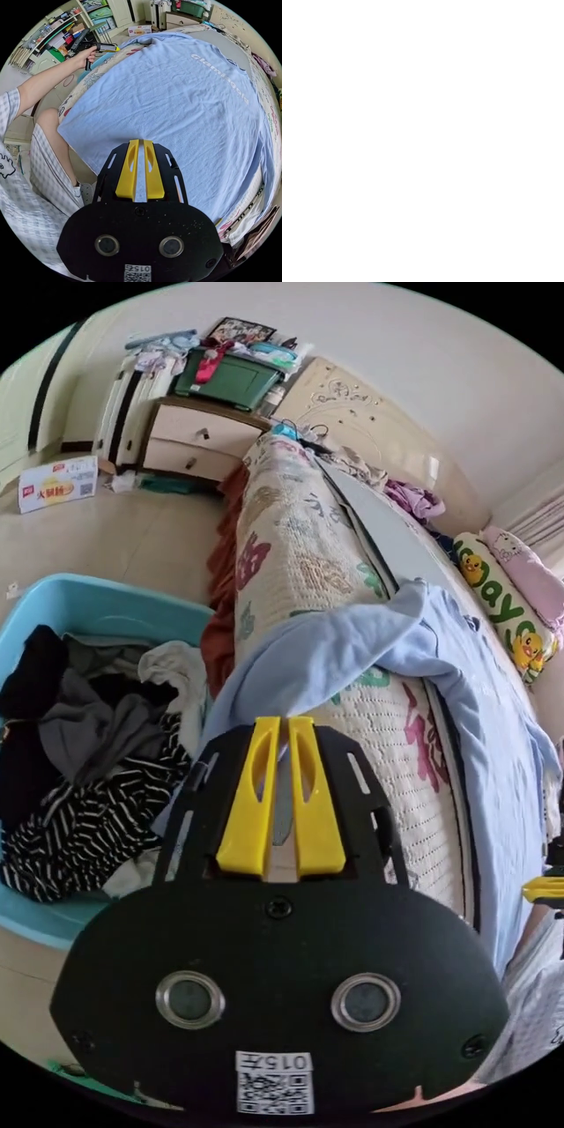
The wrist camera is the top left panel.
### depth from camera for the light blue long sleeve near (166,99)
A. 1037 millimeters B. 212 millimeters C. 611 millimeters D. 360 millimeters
B. 212 millimeters

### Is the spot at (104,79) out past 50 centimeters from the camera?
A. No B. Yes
A. No

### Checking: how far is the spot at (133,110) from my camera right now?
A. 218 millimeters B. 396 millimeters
A. 218 millimeters

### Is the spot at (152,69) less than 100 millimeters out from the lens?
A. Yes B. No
B. No

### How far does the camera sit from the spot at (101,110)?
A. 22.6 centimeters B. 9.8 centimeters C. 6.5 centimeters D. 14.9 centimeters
A. 22.6 centimeters

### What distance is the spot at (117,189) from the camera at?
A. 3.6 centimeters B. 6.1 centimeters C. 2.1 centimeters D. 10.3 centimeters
B. 6.1 centimeters

